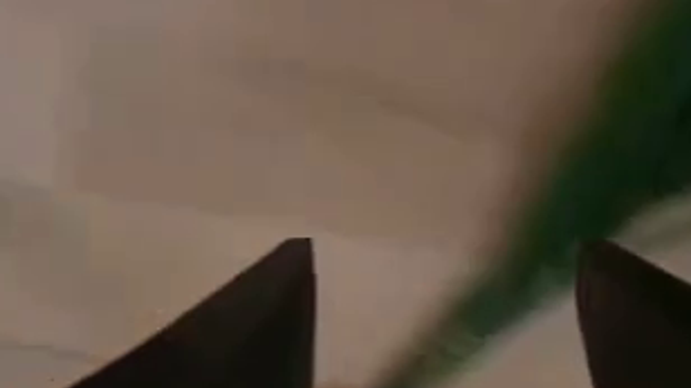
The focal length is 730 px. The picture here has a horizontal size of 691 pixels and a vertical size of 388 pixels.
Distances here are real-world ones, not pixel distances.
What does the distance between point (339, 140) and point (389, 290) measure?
1.59 inches

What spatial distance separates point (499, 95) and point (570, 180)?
2.7 cm

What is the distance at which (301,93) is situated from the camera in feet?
0.551

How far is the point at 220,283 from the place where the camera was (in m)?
0.187

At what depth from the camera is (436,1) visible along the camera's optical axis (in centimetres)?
15.8

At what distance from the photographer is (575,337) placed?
0.602 ft

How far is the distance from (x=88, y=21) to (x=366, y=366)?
0.108 metres

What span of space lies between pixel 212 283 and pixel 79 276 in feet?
0.111

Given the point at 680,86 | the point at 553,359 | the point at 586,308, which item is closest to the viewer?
the point at 586,308

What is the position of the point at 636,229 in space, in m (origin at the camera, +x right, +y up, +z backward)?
(0.069, -0.008, -0.172)

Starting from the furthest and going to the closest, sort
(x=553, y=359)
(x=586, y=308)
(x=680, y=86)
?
(x=553, y=359), (x=680, y=86), (x=586, y=308)

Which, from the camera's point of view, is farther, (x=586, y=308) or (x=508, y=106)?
(x=508, y=106)

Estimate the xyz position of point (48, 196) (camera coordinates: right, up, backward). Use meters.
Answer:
(-0.073, 0.000, -0.183)

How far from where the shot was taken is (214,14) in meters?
0.164

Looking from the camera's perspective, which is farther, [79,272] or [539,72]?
[79,272]

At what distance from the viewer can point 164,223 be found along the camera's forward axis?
183 mm

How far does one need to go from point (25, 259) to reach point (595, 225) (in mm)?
141

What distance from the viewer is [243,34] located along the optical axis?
165 mm

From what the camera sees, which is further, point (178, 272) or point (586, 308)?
point (178, 272)

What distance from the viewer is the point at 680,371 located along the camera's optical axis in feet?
0.244

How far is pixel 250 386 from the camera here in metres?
0.071

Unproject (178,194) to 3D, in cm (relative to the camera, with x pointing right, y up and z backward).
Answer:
(-4.0, 0.0, -18.0)

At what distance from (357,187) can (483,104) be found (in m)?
0.035
